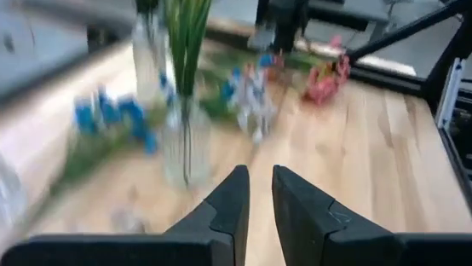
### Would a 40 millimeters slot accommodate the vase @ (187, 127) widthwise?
no

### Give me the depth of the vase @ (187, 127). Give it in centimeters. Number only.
32.3

